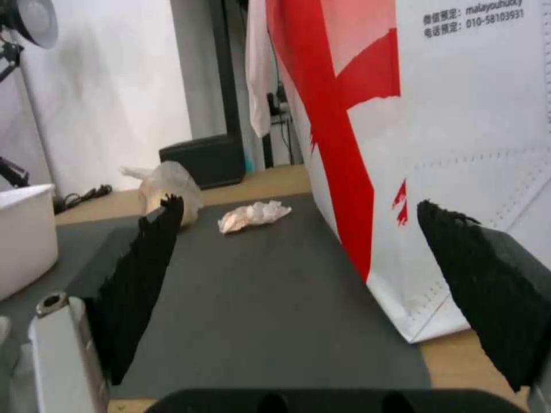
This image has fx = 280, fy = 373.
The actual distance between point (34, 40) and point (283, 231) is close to 79.9 cm.
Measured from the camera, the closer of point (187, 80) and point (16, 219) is point (16, 219).
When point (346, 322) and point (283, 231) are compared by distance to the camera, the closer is point (346, 322).
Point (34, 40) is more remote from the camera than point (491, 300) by 63.9 cm.
